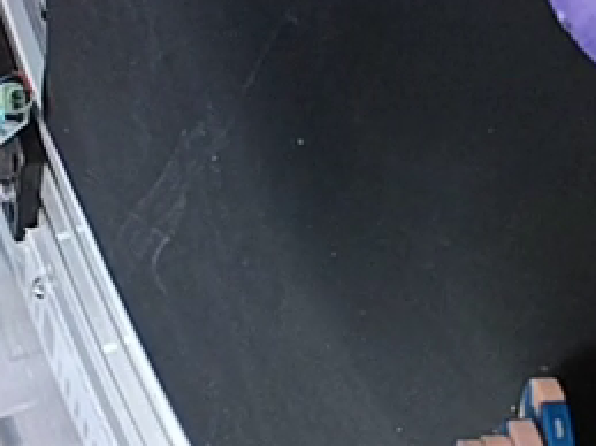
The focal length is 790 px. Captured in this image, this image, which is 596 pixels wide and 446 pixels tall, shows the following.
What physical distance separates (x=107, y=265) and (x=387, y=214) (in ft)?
0.544

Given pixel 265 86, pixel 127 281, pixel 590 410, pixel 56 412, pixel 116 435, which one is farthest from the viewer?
pixel 56 412

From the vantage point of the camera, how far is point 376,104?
0.432ft

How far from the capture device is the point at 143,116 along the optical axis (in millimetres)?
219

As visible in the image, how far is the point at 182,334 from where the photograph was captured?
0.226 meters

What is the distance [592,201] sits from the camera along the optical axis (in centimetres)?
9.8

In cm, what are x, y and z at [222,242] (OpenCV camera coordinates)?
(-1.9, 0.5, 19.2)

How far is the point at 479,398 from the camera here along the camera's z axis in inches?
4.94

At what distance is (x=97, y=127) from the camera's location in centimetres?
25.5

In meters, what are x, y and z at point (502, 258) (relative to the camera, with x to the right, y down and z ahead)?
(0.030, 0.005, 0.114)

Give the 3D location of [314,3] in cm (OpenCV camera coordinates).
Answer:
(0.2, -4.0, 14.1)

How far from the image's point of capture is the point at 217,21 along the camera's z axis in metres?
0.173

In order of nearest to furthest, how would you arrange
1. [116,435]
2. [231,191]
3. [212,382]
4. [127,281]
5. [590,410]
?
[590,410] → [231,191] → [212,382] → [127,281] → [116,435]

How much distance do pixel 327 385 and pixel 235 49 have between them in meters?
0.075

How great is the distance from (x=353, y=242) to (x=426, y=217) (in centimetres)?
2.2

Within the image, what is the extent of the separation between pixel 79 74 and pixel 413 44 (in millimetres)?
171

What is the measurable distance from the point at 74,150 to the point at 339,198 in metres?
0.164

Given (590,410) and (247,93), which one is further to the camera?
(247,93)

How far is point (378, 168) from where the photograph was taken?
0.135 meters

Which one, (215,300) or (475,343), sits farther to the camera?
(215,300)

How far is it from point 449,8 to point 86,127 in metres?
0.180

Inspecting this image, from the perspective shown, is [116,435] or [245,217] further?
[116,435]

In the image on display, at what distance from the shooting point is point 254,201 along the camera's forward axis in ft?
0.569
